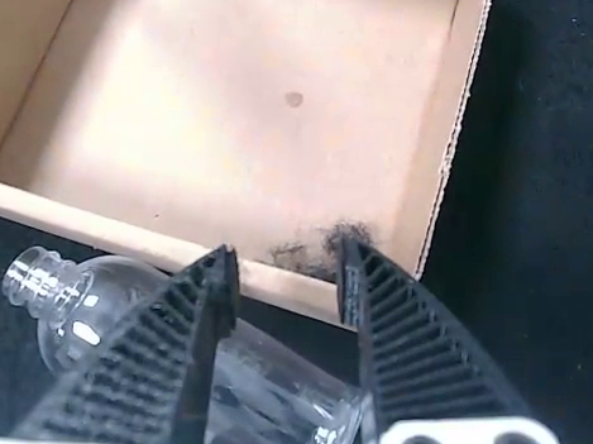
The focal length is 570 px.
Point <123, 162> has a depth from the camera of 21.3cm.
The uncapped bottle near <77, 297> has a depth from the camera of 17.1cm.
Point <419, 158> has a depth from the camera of 20.4cm.
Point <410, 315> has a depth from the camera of 10.9cm.
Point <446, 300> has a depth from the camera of 19.9cm.
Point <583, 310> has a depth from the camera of 19.7cm.
